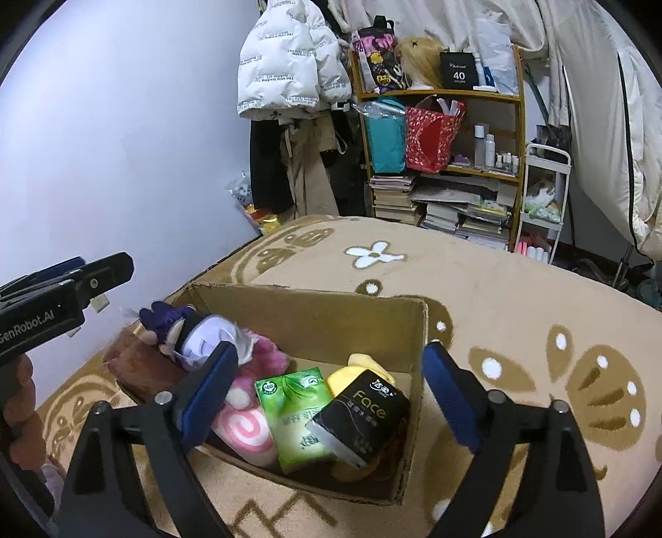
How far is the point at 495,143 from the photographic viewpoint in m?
0.850

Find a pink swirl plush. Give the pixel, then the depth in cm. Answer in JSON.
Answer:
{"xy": [244, 431], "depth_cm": 17.1}

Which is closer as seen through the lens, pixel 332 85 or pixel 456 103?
pixel 456 103

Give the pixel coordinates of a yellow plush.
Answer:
(352,373)

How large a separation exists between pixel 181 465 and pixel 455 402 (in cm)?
8.4

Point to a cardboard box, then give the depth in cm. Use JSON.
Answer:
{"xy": [364, 306], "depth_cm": 20.0}

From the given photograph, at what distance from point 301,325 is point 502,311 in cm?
26.5

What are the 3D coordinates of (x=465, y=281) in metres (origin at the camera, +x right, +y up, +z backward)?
(0.204, -0.011, -0.348)

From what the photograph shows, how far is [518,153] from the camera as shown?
0.749 metres

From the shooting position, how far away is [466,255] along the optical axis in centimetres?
40.4

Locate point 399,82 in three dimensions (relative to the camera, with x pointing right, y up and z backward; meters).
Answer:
(0.290, 0.803, -0.816)

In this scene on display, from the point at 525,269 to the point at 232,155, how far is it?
1.292 metres

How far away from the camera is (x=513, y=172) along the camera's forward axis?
766 mm

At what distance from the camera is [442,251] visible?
0.421 m

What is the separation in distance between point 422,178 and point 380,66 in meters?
0.539

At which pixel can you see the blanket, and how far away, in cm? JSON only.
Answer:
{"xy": [517, 298], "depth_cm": 30.0}

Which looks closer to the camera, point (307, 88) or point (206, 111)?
point (307, 88)

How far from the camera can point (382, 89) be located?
0.836 m

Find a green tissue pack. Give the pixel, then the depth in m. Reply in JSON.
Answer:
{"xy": [298, 418], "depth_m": 0.154}

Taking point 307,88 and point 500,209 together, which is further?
point 500,209

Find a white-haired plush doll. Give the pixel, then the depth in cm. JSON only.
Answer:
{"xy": [207, 335], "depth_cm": 17.2}

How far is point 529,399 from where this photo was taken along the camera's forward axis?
182mm

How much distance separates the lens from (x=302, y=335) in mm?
249
